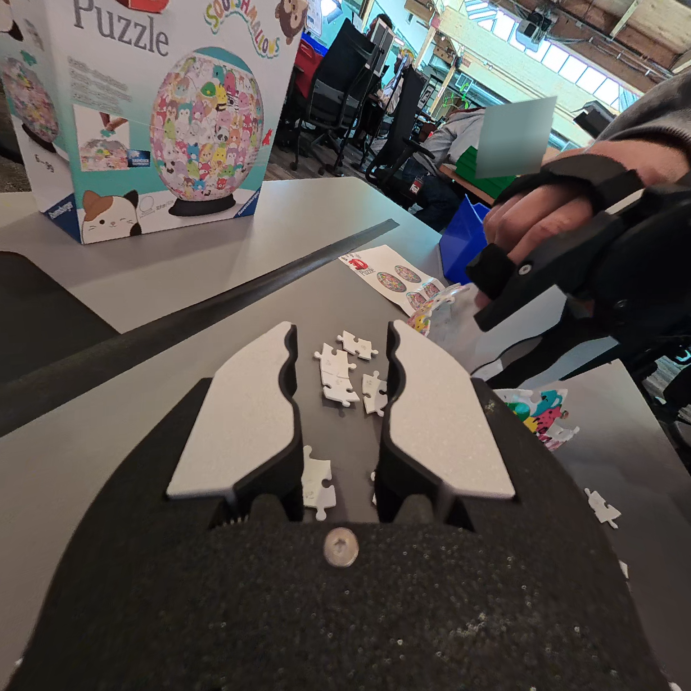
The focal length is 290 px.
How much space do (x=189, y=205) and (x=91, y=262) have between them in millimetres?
102

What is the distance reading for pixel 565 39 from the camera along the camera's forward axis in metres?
4.987

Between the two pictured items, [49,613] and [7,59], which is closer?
[49,613]

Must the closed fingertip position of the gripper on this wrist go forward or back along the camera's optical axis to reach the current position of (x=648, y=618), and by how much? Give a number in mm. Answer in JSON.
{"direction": "forward", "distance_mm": 71}

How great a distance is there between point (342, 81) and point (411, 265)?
285.1cm

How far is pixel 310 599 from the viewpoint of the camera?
0.043m

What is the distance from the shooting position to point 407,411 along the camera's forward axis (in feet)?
0.262

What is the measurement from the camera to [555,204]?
0.158 m

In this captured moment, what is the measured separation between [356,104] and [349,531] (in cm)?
374.3

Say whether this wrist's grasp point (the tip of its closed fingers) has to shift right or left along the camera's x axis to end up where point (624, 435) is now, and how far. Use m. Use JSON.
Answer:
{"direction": "right", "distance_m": 0.391}

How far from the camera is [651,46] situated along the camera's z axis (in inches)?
186.14

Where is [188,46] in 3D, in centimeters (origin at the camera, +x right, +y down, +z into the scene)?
(-10.3, -19.6, 19.1)

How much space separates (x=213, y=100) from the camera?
0.227 metres

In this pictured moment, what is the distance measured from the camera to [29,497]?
119 mm

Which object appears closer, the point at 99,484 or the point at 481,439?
the point at 481,439

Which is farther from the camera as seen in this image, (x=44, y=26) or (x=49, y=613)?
(x=44, y=26)

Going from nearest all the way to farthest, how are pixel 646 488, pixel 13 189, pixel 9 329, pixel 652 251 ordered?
pixel 652 251 < pixel 9 329 < pixel 646 488 < pixel 13 189

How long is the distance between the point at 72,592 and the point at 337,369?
0.199 meters

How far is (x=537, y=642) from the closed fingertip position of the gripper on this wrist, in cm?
11.8

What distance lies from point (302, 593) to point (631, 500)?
1.393 ft

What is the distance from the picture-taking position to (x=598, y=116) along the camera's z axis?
1.959 metres

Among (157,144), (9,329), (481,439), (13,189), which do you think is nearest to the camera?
(481,439)

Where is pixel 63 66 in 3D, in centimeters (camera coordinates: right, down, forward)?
(-14.6, -14.5, 15.0)

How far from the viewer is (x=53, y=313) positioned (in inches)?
6.80

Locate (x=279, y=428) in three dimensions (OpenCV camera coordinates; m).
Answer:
(-0.017, 0.021, 0.075)

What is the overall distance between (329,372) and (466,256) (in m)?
0.368

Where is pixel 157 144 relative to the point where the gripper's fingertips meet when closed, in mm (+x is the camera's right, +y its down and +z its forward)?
(-138, -138, 71)
